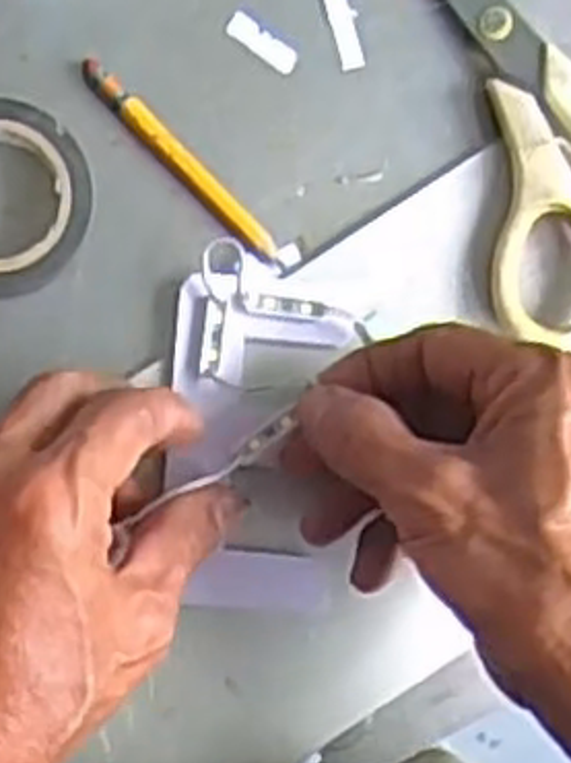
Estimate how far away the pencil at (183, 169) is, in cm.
44.1
